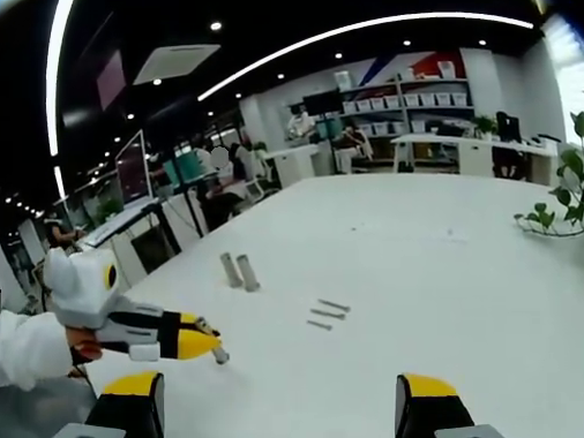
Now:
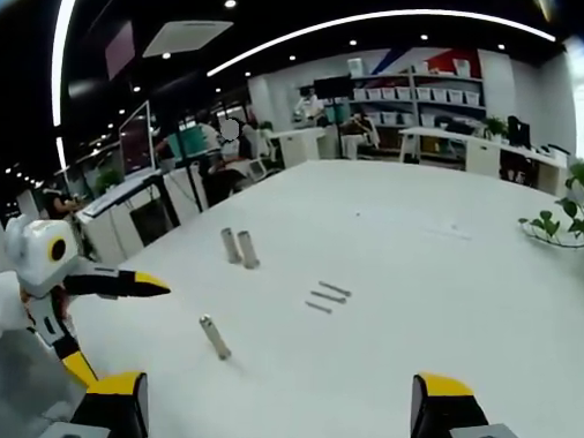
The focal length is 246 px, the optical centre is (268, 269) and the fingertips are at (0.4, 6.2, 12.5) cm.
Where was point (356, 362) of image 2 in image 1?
[356, 375]
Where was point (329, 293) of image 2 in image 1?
[328, 310]
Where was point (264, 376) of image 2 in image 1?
[270, 394]
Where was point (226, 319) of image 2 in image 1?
[231, 342]
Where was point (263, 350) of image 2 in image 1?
[268, 370]
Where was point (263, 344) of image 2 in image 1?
[268, 364]
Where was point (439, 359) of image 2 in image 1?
[435, 363]
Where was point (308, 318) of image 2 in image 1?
[309, 336]
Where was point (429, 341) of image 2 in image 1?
[426, 347]
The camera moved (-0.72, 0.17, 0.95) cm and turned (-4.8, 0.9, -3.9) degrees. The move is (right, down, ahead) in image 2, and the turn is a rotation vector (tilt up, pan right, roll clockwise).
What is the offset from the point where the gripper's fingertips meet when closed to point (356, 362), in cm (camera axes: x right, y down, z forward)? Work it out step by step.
In image 1: (356, 375)
Lens distortion: too large to triangulate
Depth by eye ≈ 23.3 cm
Right of the camera ≈ 9.2 cm
Down from the camera ≈ 9.7 cm
Offset = (right, down, depth) − fingertips = (9.2, 9.7, 23.3) − (0.4, 6.2, 12.5) = (8.8, 3.5, 10.8) cm
Between the fingers? no
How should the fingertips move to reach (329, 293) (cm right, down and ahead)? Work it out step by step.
In image 1: (328, 310)
Lens distortion: small
Corrected for the turn = (328, 310) rotated by (4.8, -0.9, 3.9) degrees = (321, 293)
Shift in x = 321 − 329 = -8 px, too small to triangulate
Depth by eye ≈ 33.0 cm
Right of the camera ≈ 8.4 cm
Down from the camera ≈ 3.3 cm
Offset = (right, down, depth) − fingertips = (8.4, 3.3, 33.0) − (0.4, 6.2, 12.5) = (8.0, -2.9, 20.5) cm
Between the fingers? no
